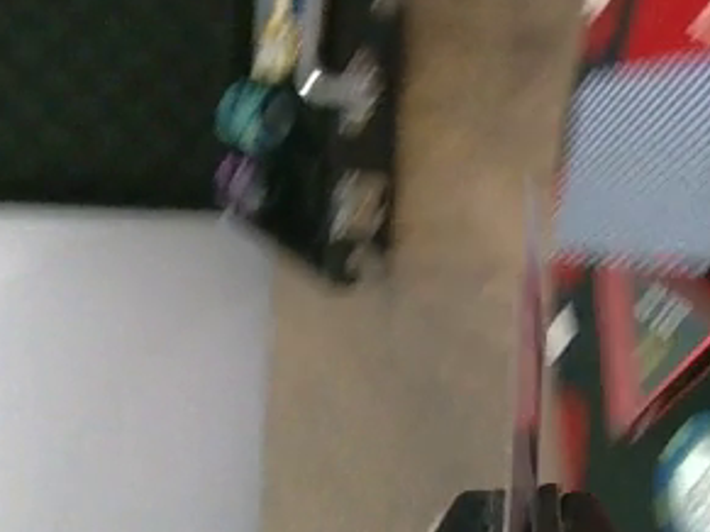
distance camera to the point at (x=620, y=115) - 30.5cm
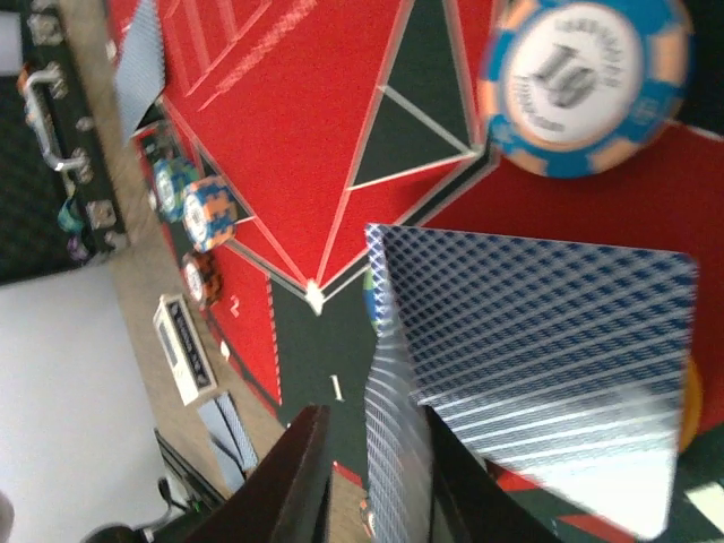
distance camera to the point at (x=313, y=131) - 17.2cm
